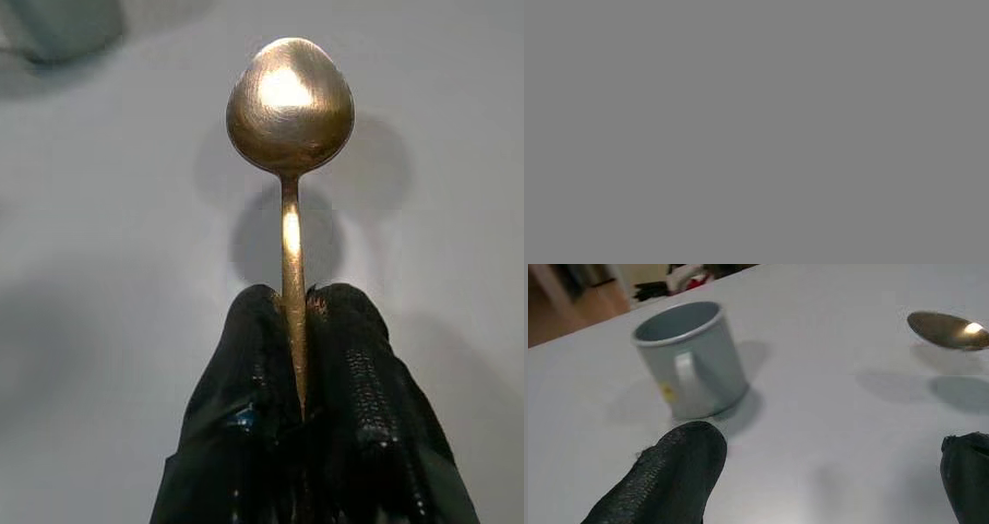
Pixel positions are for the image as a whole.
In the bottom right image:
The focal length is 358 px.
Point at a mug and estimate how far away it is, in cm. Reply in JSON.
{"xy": [689, 356], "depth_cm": 27.3}
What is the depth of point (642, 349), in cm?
27.2
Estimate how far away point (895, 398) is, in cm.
28.6
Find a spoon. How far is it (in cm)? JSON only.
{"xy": [951, 332], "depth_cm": 25.7}
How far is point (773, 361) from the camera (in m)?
0.369
